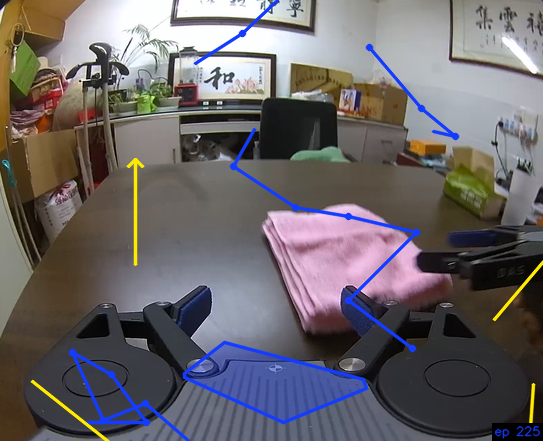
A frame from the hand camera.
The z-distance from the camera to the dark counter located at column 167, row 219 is 33.2cm.
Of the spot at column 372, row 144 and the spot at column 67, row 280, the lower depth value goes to the spot at column 67, row 280.
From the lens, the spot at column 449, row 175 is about 50.9cm away.
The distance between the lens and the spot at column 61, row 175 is 112.6cm.
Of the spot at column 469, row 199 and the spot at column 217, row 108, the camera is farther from the spot at column 217, row 108.
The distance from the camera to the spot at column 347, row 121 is 161.0cm.
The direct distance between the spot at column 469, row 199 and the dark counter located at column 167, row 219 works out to 59.2cm.
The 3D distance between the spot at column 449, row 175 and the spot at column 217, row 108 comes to 133.6cm.
